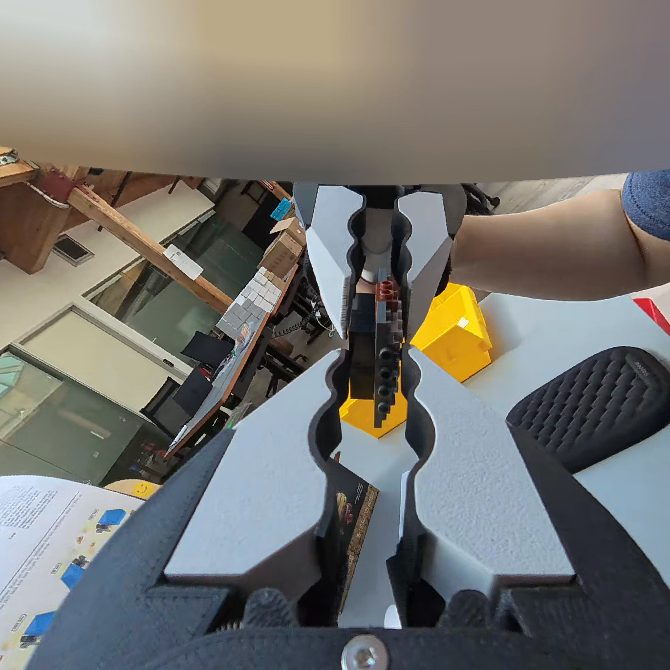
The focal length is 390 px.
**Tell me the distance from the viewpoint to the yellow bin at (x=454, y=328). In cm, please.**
The camera is 58.0 cm from the yellow bin at (x=454, y=328).

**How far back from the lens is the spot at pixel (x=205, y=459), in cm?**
The camera is 8.7 cm from the spot at pixel (x=205, y=459).

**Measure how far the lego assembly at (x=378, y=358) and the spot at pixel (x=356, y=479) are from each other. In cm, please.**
~52.3 cm

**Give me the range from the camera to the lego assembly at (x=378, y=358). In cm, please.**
It's roughly 13.6 cm from the lens.

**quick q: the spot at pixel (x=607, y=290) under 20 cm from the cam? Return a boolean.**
false

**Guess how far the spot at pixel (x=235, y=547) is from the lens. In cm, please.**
6.6 cm, roughly.

